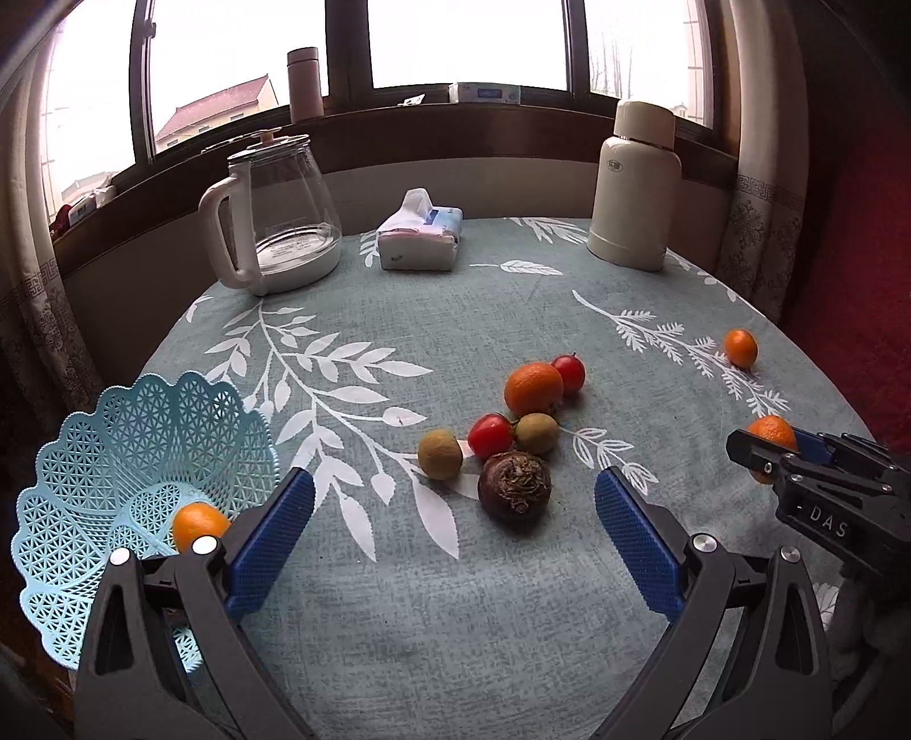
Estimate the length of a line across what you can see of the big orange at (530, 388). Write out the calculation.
Actual size ≈ 3.9 cm
Opposite edges: (504, 394), (562, 382)
Size in the image = sqrt((562 - 504)^2 + (394 - 382)^2) = 59 px
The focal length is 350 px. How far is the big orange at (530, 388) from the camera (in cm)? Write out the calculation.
Depth = focal length * actual size / size in the image = 350 * 3.9 / 59 = 23.1 cm
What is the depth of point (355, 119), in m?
0.499
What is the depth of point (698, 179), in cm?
66.5
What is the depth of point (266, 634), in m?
0.119
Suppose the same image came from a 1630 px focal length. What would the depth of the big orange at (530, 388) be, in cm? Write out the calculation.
Depth = focal length * actual size / size in the image = 1630 * 3.9 / 59 = 107.7 cm
